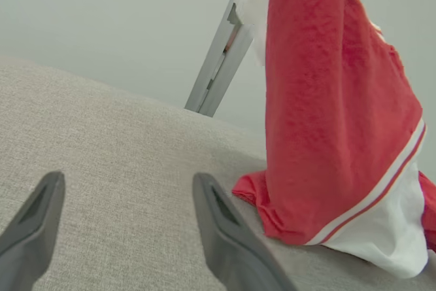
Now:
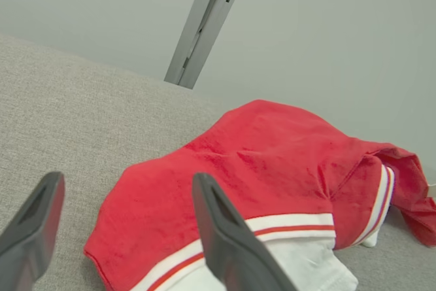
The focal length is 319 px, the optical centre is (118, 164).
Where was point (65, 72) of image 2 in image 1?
[87, 102]
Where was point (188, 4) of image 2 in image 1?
[212, 31]
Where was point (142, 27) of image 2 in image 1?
[166, 52]
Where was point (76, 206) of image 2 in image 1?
[89, 244]
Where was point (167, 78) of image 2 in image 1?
[187, 105]
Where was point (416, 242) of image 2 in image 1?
out of view
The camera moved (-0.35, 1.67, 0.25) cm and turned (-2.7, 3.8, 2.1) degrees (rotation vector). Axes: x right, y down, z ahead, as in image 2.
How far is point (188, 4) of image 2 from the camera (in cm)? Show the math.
Same point in image 1: (212, 31)
Lens distortion: small
With the camera's turn undone = (212, 31) rotated by (2.7, -3.8, -2.1) degrees = (186, 12)
Parallax in y = 12 - 4 = 8 px, too small to triangulate
Estimated depth ≈ 67.4 cm
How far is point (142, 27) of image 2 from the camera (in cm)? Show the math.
Same point in image 1: (166, 52)
Lens distortion: small
With the camera's turn undone = (166, 52) rotated by (2.7, -3.8, -2.1) degrees = (141, 34)
Parallax in y = 34 - 27 = 7 px, too small to triangulate
Estimated depth ≈ 70.1 cm
